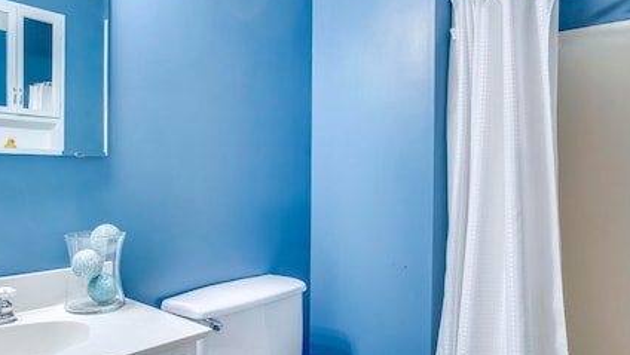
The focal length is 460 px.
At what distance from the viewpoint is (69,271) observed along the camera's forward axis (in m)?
1.28

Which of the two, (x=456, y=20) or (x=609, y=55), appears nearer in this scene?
(x=456, y=20)

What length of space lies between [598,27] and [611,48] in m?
0.11

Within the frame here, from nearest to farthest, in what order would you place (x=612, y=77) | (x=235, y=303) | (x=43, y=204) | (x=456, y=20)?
(x=43, y=204), (x=235, y=303), (x=456, y=20), (x=612, y=77)

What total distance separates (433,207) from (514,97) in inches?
18.8

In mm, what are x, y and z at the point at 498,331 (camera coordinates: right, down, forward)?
(633, 539, 1626)

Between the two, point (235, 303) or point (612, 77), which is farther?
point (612, 77)

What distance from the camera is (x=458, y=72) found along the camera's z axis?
1.78 meters

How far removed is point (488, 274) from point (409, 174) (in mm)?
471

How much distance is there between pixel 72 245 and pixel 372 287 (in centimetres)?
120

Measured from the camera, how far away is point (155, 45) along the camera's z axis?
5.03 feet

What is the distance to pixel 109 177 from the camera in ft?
4.59

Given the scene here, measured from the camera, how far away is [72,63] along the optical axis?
1.33 m

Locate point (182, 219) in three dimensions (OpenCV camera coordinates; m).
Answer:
(-0.48, 0.15, 1.59)

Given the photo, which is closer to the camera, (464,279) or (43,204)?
(43,204)

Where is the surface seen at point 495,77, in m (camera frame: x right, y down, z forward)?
(0.63, -0.35, 1.70)

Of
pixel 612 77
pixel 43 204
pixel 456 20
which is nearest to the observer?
pixel 43 204

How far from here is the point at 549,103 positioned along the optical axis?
166 cm

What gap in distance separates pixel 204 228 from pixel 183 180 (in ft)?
0.65

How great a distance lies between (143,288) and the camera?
1470 millimetres

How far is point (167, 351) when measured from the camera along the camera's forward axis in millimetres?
1032

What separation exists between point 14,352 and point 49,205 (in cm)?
41

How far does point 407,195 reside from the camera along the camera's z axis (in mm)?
1867
